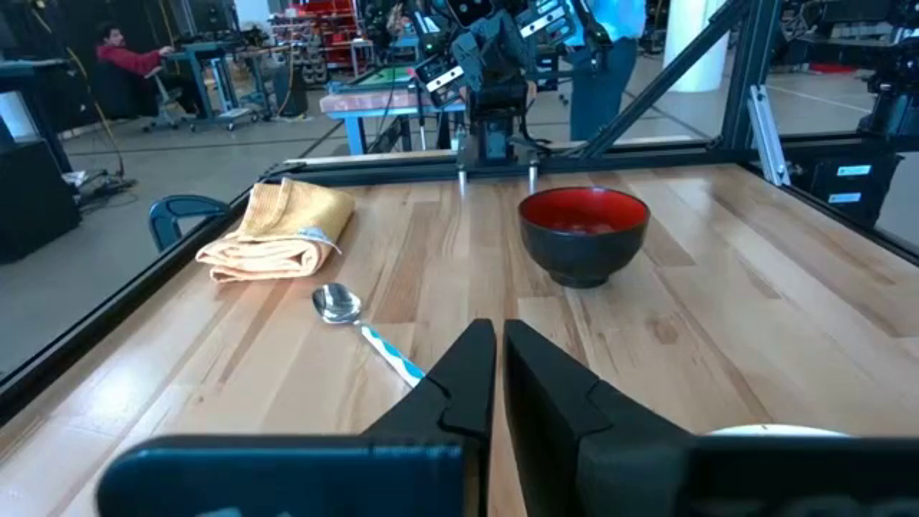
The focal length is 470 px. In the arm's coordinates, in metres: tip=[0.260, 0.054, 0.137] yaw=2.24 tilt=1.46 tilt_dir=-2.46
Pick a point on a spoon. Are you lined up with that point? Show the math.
Spoon: pixel (336, 303)
Where the gripper would land, going straight down: below the image
Gap right in the image: about -0.135 m
Gap up in the image: about 0.265 m
Image right, in the arm's axes = (cos(yaw), sin(yaw)) = (cos(2.24), sin(2.24)) = (-0.620, 0.784)
Image up, in the arm's axes = (-sin(yaw), cos(yaw)) = (-0.784, -0.620)
Move = gap right * image right + gap up * image up = -0.135 * (-0.620, 0.784) + 0.265 * (-0.784, -0.620) = (-0.124, -0.270) m
New position = tip + move = (0.260, 0.054) + (-0.124, -0.270) = (0.136, -0.216) m
Length of the move = sqrt((-0.124)^2 + (-0.270)^2) = 0.297 m
Lined up (within 0.02 m)? 0.297 >= 0.02, so no
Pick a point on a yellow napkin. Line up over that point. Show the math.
Yellow napkin: pixel (279, 246)
Where the gripper would land, going straight down: below the image
Gap right in the image: about -0.202 m
Gap up in the image: about 0.330 m
Image right, in the arm's axes = (cos(yaw), sin(yaw)) = (cos(2.24), sin(2.24)) = (-0.620, 0.784)
Image up, in the arm's axes = (-sin(yaw), cos(yaw)) = (-0.784, -0.620)
Move = gap right * image right + gap up * image up = -0.202 * (-0.620, 0.784) + 0.330 * (-0.784, -0.620) = (-0.133, -0.363) m
New position = tip + move = (0.260, 0.054) + (-0.133, -0.363) = (0.127, -0.309) m
Length of the move = sqrt((-0.133)^2 + (-0.363)^2) = 0.387 m
Lined up to begin with (within 0.02 m)? 0.387 >= 0.02, so no
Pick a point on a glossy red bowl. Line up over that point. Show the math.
Glossy red bowl: pixel (582, 221)
Where the gripper would land, going straight down: below the image
Gap right in the image: about 0.100 m
Gap up in the image: about 0.346 m
Image right, in the arm's axes = (cos(yaw), sin(yaw)) = (cos(2.24), sin(2.24)) = (-0.620, 0.784)
Image up, in the arm's axes = (-sin(yaw), cos(yaw)) = (-0.784, -0.620)
Move = gap right * image right + gap up * image up = 0.100 * (-0.620, 0.784) + 0.346 * (-0.784, -0.620) = (-0.333, -0.136) m
New position = tip + move = (0.260, 0.054) + (-0.333, -0.136) = (-0.073, -0.082) m
Length of the move = sqrt((-0.333)^2 + (-0.136)^2) = 0.360 m
Lined up to begin with (within 0.02 m)? 0.360 >= 0.02, so no
